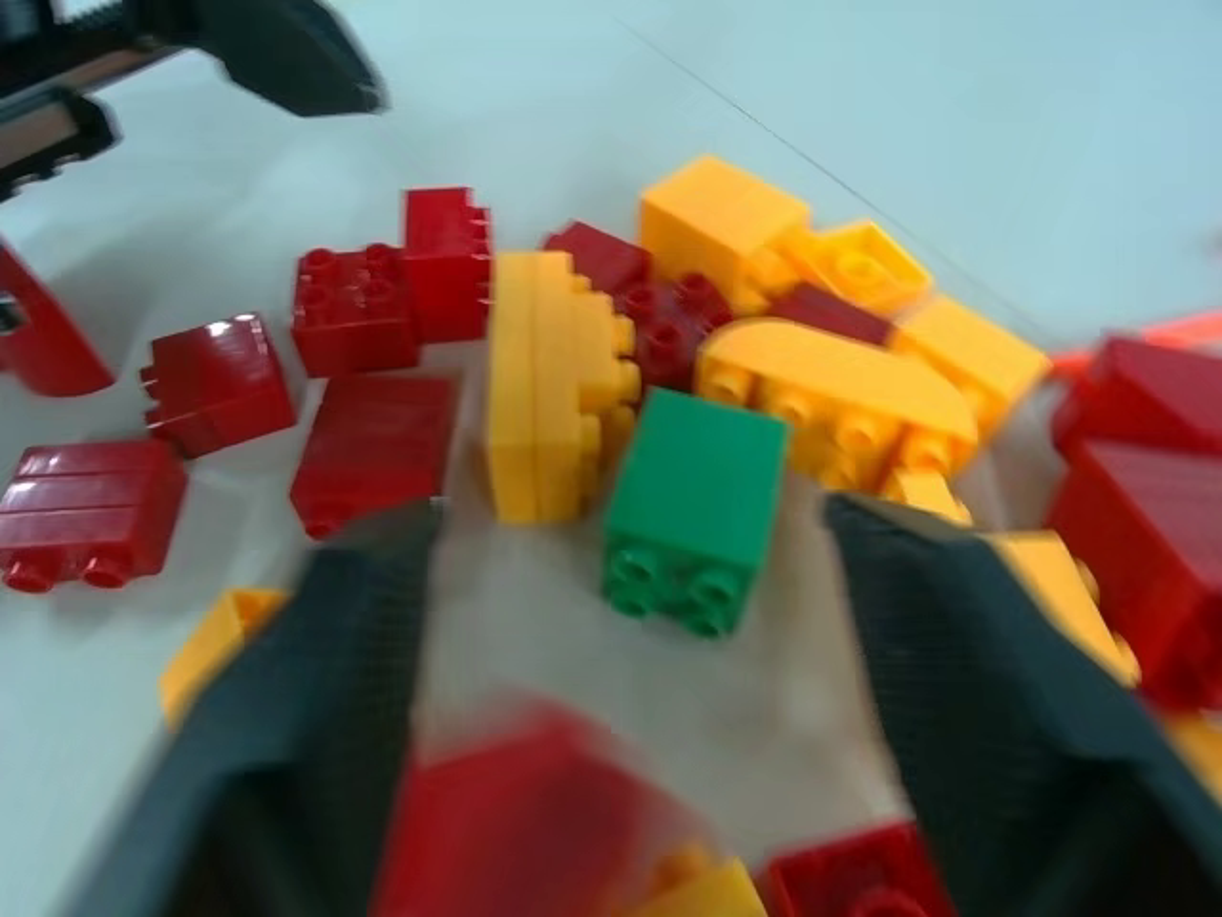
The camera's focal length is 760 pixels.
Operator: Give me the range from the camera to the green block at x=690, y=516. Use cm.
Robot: 14.3 cm
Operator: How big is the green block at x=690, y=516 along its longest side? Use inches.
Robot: 1.8 in
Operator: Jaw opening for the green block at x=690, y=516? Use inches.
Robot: 1.2 in
